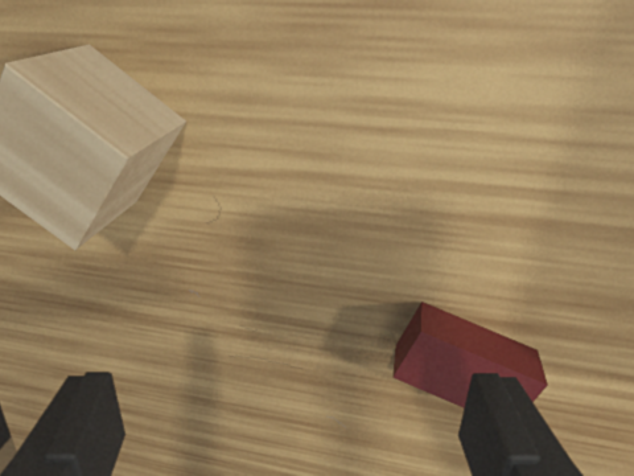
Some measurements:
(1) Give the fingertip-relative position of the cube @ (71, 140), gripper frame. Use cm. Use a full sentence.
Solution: It's 6 cm to the left, 4 cm up and 5 cm forward.
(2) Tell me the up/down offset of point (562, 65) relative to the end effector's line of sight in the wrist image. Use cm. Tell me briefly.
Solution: Just 6 cm up.
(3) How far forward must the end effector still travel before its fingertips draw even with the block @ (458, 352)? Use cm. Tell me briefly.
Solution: 4 cm from the fingertips.
